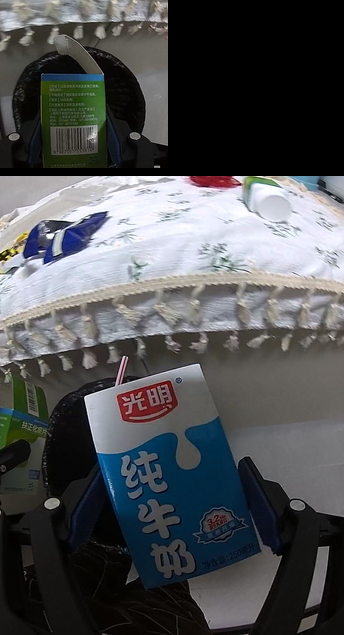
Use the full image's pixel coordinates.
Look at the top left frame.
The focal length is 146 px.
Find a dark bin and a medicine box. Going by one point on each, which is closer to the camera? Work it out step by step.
Dark bin: at (120, 85), depth: about 35.5 cm
Medicine box: at (73, 123), depth: about 9.5 cm
Comparison: 9.5 < 35.5
Closer: medicine box
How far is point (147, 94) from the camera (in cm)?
100.2
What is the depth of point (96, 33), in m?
0.188
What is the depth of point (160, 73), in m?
1.061
